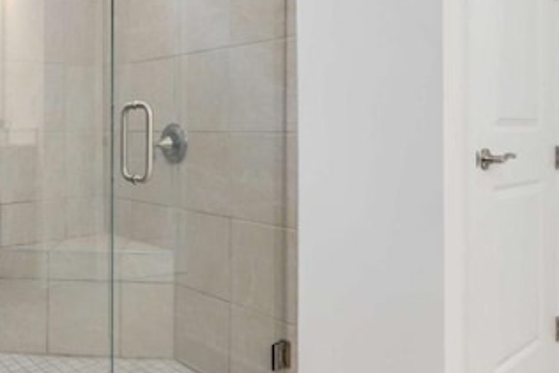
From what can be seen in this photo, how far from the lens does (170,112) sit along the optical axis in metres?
2.06

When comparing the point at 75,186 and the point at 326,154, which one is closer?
the point at 326,154

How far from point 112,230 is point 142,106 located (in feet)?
1.71

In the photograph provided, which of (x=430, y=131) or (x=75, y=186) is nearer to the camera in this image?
(x=430, y=131)

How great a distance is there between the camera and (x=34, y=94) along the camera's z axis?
231 centimetres

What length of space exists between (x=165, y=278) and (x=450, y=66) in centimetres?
126

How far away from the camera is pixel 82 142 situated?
2419 millimetres

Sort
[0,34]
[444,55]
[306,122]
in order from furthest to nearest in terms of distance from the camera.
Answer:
1. [0,34]
2. [306,122]
3. [444,55]

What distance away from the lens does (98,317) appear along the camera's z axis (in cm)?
209

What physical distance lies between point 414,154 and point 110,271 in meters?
1.22

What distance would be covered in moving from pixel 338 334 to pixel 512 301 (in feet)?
1.92

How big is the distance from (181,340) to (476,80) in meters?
1.39

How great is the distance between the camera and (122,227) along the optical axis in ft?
6.77

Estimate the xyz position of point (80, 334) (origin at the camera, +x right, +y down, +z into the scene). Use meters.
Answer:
(-0.83, 0.62, 2.14)

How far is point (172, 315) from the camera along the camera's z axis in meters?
2.10

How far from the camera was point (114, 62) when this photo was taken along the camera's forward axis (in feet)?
6.65

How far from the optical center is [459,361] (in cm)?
163

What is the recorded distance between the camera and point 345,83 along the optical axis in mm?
1724

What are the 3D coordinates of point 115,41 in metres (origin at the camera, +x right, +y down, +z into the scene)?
(-0.66, -0.58, 2.06)

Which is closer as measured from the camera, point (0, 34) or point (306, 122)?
point (306, 122)

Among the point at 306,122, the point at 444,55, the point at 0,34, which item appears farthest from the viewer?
the point at 0,34

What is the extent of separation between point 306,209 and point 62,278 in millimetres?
1139

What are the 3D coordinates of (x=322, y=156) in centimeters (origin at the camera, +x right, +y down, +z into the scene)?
(13, -10, 179)
